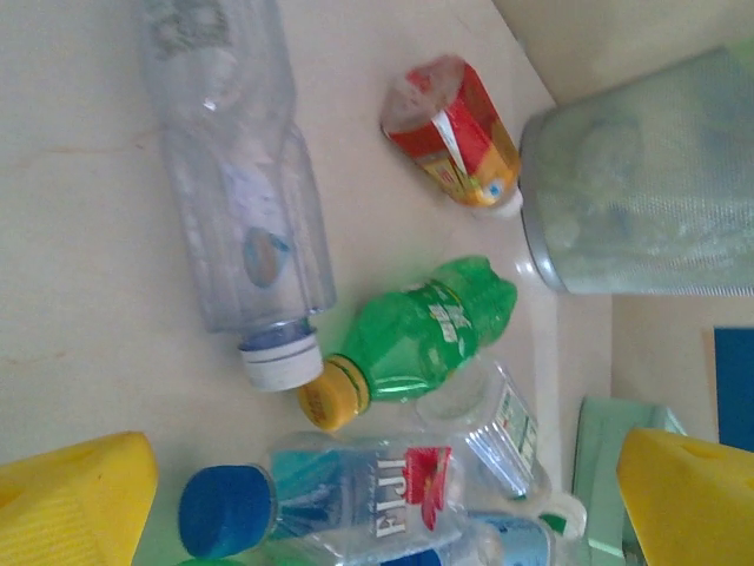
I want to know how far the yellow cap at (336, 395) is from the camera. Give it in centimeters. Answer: approx. 20.5 cm
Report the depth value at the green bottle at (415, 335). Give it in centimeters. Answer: approx. 23.3 cm
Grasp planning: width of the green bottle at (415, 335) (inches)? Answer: approx. 2.1 in
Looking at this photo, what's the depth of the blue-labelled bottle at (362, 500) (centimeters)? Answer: approx. 19.2 cm
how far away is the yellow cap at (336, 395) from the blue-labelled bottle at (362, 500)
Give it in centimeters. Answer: approx. 4.4 cm
